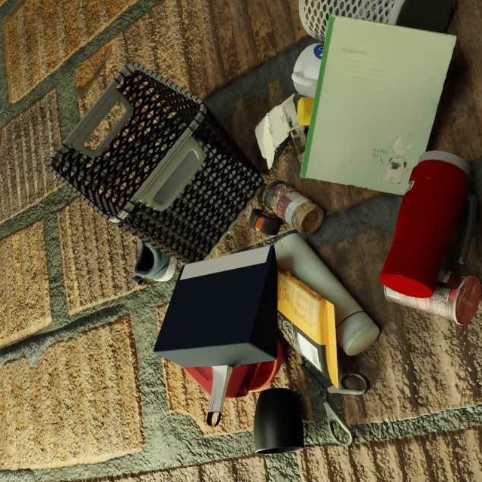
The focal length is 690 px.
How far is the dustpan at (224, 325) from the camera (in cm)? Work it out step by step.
Edge pixels: (216, 257), (216, 425)
Physical span across the line of sight ≈ 27.7 cm
Apparent span = 425 - 257 = 168 px
Distance from the camera = focal length · physical span / apparent span = 690 · 27.7 / 168 = 113.8 cm
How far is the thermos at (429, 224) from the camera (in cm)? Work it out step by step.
Edge pixels: (450, 153), (401, 294)
Physical span across the line of sight ≈ 21.0 cm
Apparent span = √((450 - 401)² + (294 - 153)²) = 149 px
Distance from the camera = focal length · physical span / apparent span = 690 · 21.0 / 149 = 97.2 cm
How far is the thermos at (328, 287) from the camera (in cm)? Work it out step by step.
Edge pixels: (280, 238), (368, 348)
Physical span across the line of sight ≈ 23.3 cm
Apparent span = √((368 - 280)² + (348 - 238)²) = 141 px
Distance from the camera = focal length · physical span / apparent span = 690 · 23.3 / 141 = 114.0 cm
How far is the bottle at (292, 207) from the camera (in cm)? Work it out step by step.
Edge pixels: (265, 187), (321, 226)
Physical span across the line of sight ≈ 11.9 cm
Apparent span = √((321 - 265)² + (226 - 187)²) = 68 px
Distance from the camera = focal length · physical span / apparent span = 690 · 11.9 / 68 = 120.8 cm
